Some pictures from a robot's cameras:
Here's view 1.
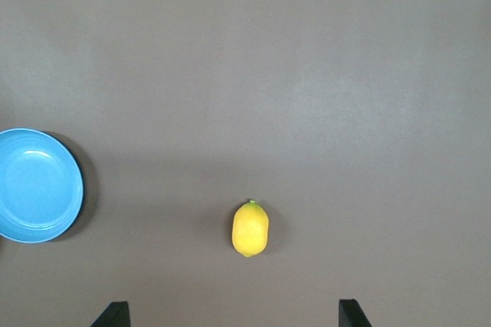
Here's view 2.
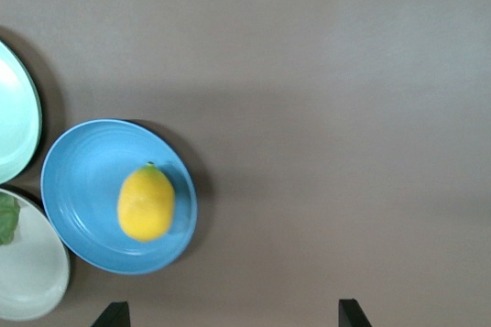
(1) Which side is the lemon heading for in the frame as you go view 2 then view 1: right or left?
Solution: right
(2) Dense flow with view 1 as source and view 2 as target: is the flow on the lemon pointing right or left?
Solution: left
